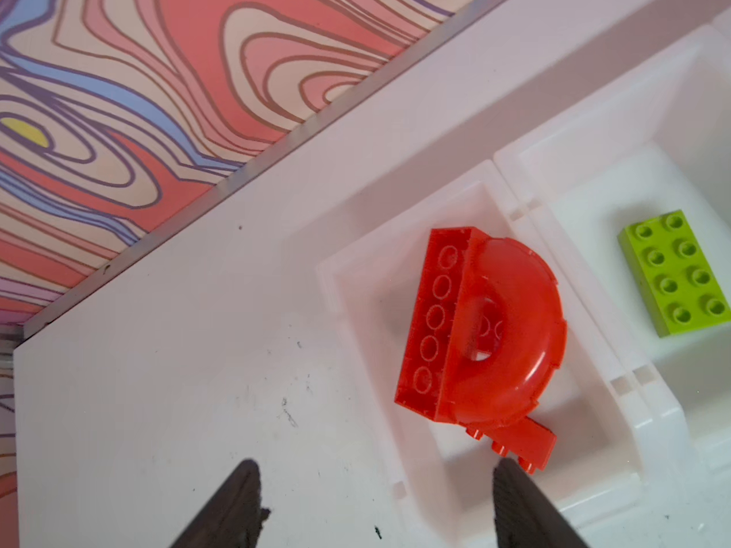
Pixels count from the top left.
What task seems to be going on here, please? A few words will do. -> Sorting toy bricks into trays
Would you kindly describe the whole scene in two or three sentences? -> Two white trays sit side by side on a white surface, one holding a large curved red toy piece and a smaller red brick, the other a green studded brick. A swirling, colourful pattern fills the upper left, and two dark gripper fingers show at the bottom edge.
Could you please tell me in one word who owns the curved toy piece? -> Unknown
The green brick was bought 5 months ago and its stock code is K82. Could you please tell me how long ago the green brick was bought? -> 5 months ago
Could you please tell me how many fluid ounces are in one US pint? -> There are 16 US fluid ounces in one US pint.
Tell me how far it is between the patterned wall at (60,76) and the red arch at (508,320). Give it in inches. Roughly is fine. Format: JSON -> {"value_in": 14}
